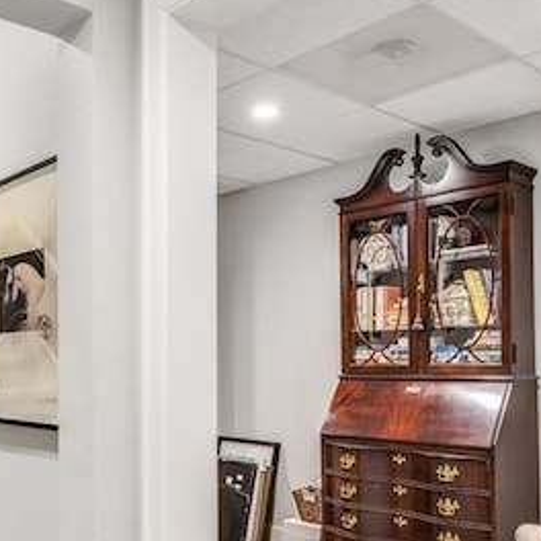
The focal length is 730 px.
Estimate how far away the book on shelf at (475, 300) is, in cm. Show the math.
Edges: (472, 269), (484, 325)
Physical size ≈ 25.8 cm
Size in pixels = √((484 - 472)² + (325 - 269)²) = 57 px
Depth = focal length × physical size / size in pixels = 730 × 25.8 / 57 = 330.4 cm
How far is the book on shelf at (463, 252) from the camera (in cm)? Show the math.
Edges: (439, 256), (492, 250)
Physical size ≈ 24.5 cm
Size in pixels = √((492 - 439)² + (256 - 250)²) = 53 px
Depth = focal length × physical size / size in pixels = 730 × 24.5 / 53 = 337.5 cm
